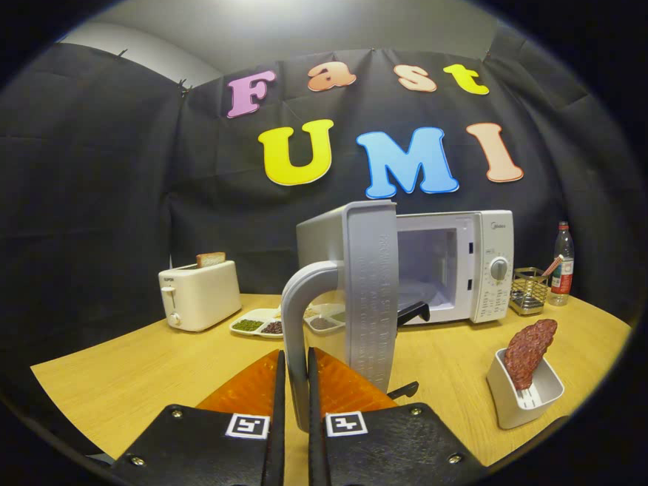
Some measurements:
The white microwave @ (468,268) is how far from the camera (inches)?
15.6 inches.
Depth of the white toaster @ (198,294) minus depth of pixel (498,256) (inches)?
5.0 inches, approximately.
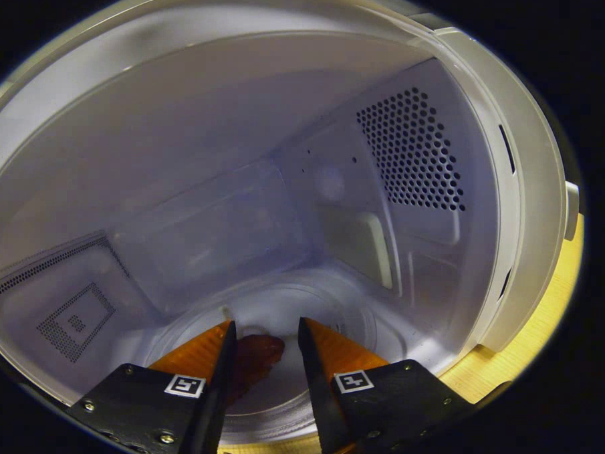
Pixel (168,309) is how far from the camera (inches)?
9.6 inches.
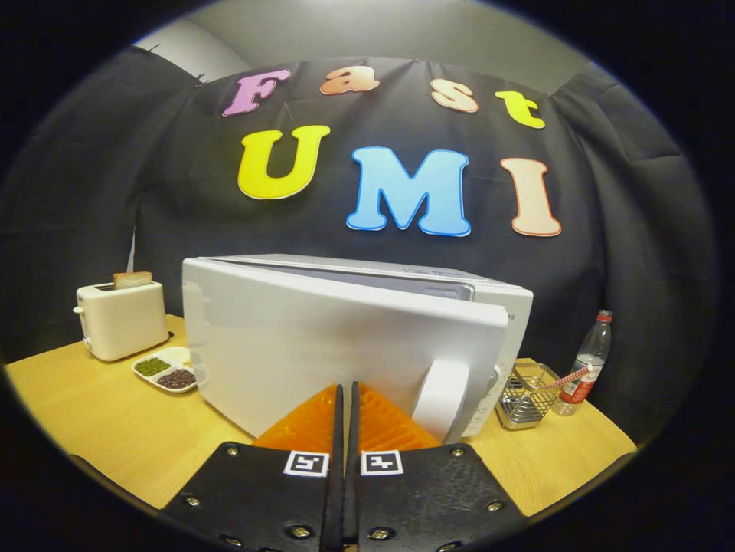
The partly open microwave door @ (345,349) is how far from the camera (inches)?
5.6 inches.
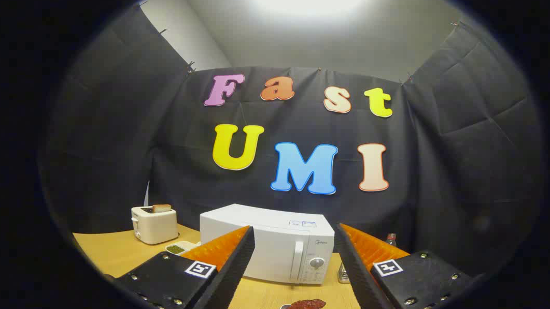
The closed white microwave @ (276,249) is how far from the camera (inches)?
15.3 inches.
